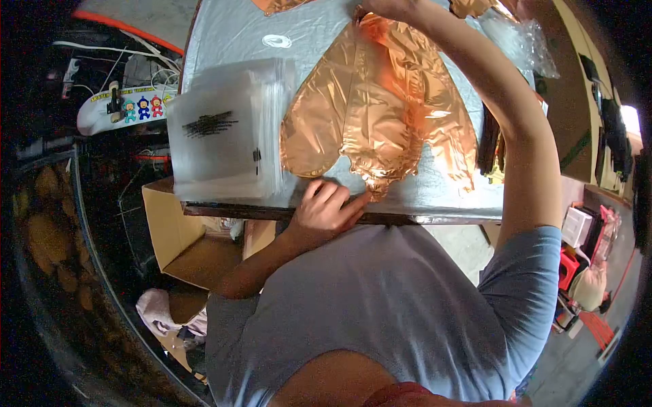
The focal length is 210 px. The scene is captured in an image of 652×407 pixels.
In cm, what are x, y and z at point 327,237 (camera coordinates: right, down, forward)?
(-0.6, 5.7, 33.0)

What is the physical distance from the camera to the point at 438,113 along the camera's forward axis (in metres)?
0.336

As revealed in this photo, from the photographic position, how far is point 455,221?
1.240 feet

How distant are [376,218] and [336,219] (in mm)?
91

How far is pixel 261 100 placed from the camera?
1.025 ft

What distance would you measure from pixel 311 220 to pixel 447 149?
0.290 meters

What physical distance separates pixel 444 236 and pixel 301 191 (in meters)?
1.276

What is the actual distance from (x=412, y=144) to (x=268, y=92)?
27.5 centimetres

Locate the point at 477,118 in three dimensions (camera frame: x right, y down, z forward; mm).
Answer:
(305, -173, 331)

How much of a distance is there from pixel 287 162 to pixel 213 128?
0.515 feet

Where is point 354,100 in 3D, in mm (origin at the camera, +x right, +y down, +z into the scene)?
(40, -176, 332)

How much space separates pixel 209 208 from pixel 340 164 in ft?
0.922

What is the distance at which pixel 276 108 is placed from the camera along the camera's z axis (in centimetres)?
32.5

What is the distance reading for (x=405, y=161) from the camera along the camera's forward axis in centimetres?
35.9

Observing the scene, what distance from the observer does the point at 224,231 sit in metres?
0.974

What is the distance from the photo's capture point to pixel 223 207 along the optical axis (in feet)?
1.234

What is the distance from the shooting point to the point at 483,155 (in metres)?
0.348

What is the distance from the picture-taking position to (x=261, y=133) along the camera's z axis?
32.4 cm
